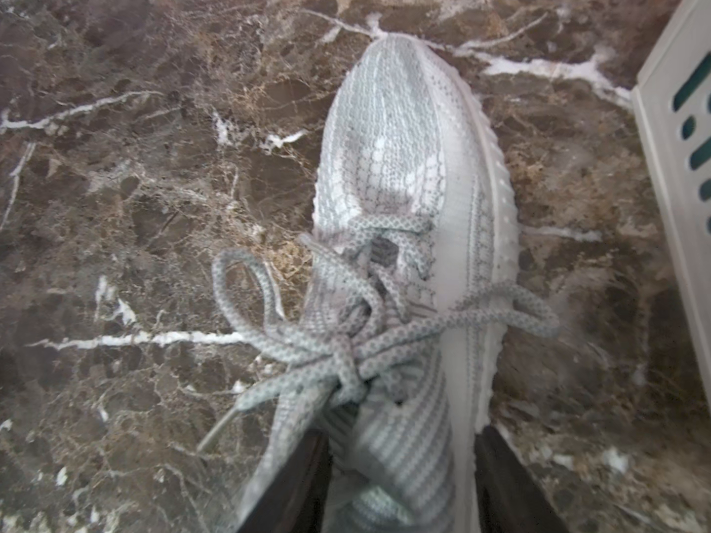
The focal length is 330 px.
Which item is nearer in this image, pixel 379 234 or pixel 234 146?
pixel 379 234

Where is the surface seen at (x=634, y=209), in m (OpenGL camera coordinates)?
(0.127, 0.024, -0.136)

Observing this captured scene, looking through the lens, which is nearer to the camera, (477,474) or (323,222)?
(477,474)

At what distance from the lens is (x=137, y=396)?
21.5 cm

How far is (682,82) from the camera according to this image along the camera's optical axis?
11.1 centimetres

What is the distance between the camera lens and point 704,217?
109mm

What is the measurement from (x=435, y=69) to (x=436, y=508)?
0.15 metres

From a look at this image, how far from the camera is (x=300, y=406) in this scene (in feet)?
0.32

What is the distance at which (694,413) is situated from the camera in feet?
0.38

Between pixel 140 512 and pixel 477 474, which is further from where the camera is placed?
pixel 140 512

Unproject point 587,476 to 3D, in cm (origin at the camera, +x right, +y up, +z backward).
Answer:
(9.5, -8.0, -12.6)

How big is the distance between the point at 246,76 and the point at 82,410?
224 mm

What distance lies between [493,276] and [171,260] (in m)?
0.20

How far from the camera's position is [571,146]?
0.15 meters

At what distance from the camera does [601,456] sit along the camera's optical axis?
0.411ft

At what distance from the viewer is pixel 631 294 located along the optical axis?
131 mm

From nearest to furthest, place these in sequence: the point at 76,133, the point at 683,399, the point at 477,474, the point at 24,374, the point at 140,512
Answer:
1. the point at 477,474
2. the point at 683,399
3. the point at 140,512
4. the point at 24,374
5. the point at 76,133

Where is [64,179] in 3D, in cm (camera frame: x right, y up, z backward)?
(-21.8, 6.2, -28.0)

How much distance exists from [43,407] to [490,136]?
307 mm

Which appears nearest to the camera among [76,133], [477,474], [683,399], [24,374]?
[477,474]

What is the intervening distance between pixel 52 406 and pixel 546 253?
30.7 centimetres

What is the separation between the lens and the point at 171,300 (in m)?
0.22

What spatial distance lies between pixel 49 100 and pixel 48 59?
0.04 metres
